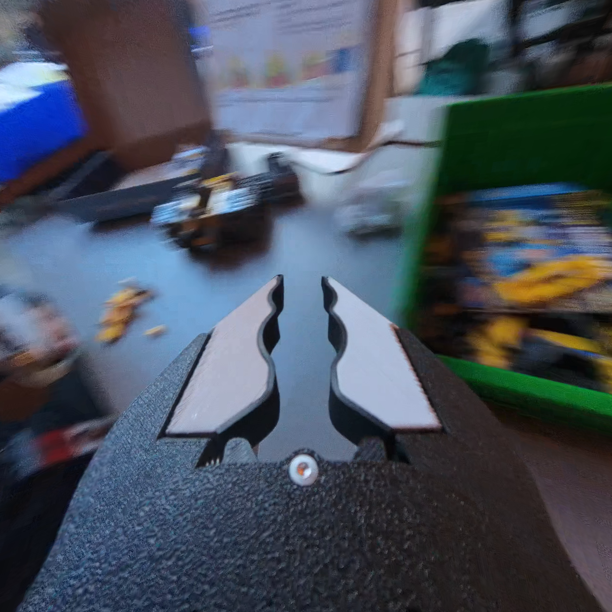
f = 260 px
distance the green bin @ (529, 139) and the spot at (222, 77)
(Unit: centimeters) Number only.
46.7
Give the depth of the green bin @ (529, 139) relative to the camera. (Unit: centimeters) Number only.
27.8
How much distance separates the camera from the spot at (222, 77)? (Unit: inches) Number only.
17.3
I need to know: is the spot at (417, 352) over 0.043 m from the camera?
Yes
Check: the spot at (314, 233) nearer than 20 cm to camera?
No
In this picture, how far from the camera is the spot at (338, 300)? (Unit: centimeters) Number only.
11.4
